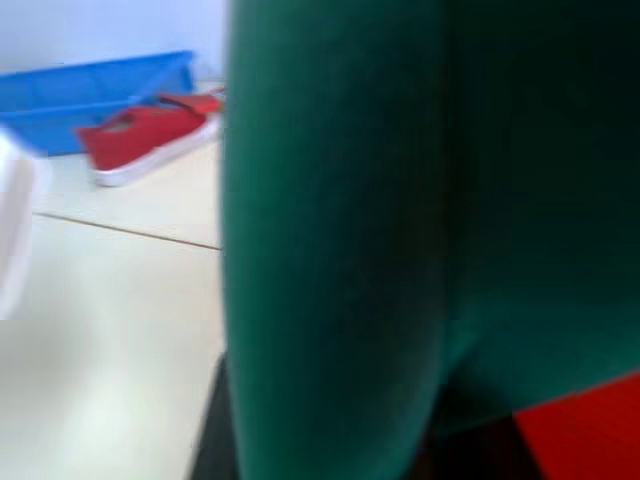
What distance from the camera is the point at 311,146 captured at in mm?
75

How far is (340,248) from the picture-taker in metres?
0.075

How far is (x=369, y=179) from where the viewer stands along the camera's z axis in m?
0.075

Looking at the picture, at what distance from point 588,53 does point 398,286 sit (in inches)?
2.05

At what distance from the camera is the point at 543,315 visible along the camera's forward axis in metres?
0.067

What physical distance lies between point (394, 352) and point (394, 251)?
1.9cm

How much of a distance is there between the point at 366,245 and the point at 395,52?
1.34 inches

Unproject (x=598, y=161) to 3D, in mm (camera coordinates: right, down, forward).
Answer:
(50, -14, 69)

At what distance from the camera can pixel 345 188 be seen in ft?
0.250

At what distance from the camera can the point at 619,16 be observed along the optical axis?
0.064m

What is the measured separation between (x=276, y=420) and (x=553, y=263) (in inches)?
2.04

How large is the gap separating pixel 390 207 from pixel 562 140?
0.033m

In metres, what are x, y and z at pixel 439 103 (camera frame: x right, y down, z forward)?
(0.023, -0.025, 0.071)

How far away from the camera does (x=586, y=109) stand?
0.069m

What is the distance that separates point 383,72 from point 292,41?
17mm

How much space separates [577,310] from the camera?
0.066m

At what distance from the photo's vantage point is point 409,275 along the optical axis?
0.221 feet

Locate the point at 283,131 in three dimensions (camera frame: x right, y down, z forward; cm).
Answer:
(-0.6, -2.0, 7.2)
